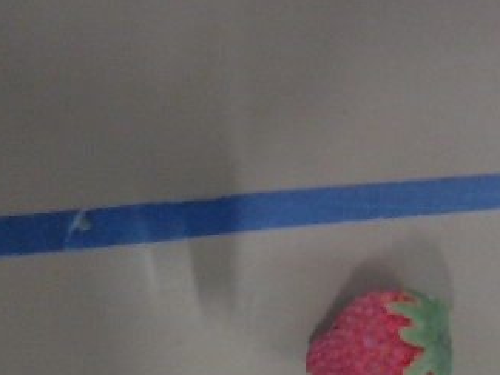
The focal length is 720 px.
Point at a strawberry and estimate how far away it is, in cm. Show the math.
Pixel: (383, 354)
Opposite edges: (307, 355), (449, 355)
Apparent size = 449 − 307 = 142 px
Real size ≈ 3.5 cm
Depth = focal length × real size ÷ apparent size = 720 × 3.5 ÷ 142 = 17.7 cm
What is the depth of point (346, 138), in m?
0.161
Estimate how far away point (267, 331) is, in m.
0.182
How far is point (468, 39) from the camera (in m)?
0.158
